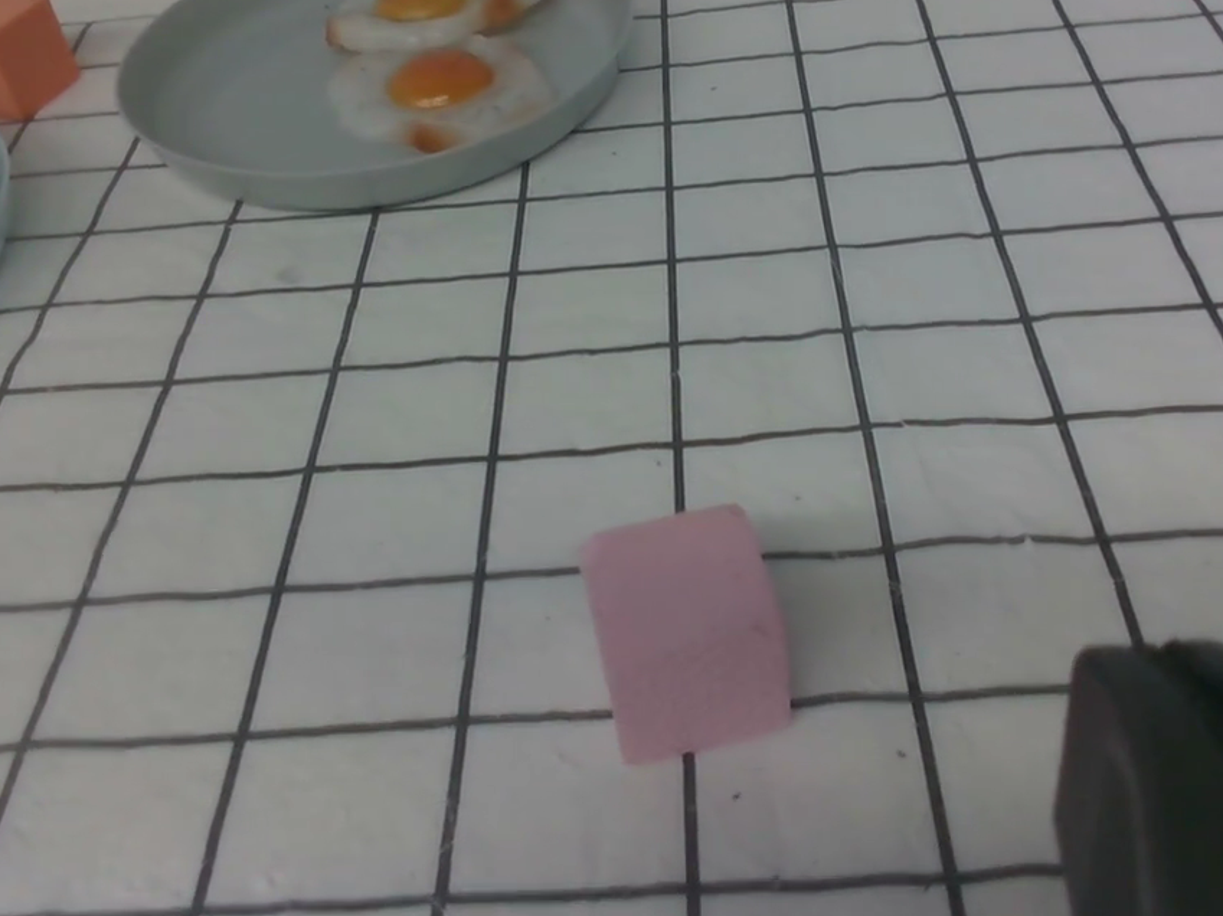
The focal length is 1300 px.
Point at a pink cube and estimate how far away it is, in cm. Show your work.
Location: (676, 579)
Endpoints: (665, 518), (715, 746)
Apparent size = √((715 - 665)² + (746 - 518)²) = 233 px
Real size ≈ 4.7 cm
Depth = focal length · real size / apparent size = 1300 · 4.7 / 233 = 26.2 cm
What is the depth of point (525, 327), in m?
0.377
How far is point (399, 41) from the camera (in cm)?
49.1
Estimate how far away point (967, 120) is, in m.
0.432
